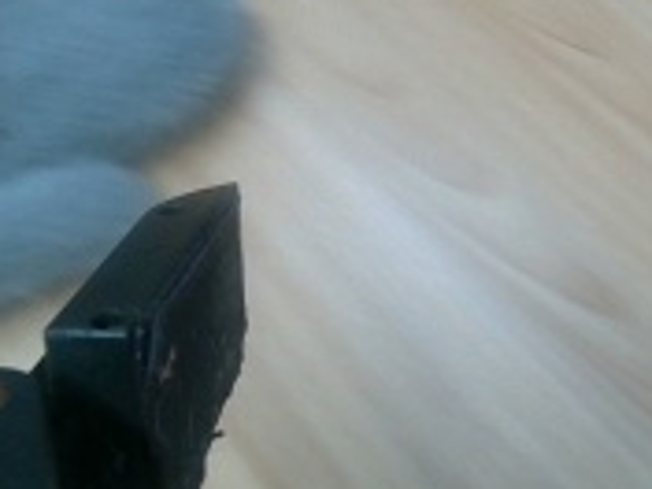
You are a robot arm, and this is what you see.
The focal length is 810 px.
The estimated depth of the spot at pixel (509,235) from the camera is 22 centimeters.
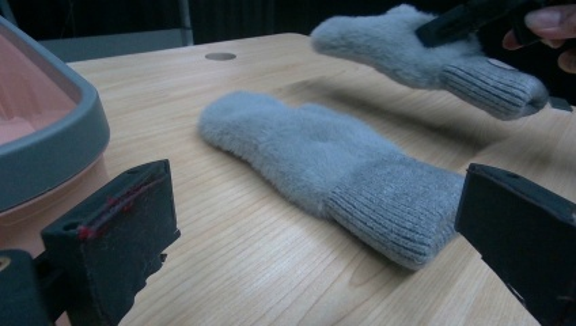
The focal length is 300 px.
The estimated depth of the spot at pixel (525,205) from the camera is 7 centimeters.
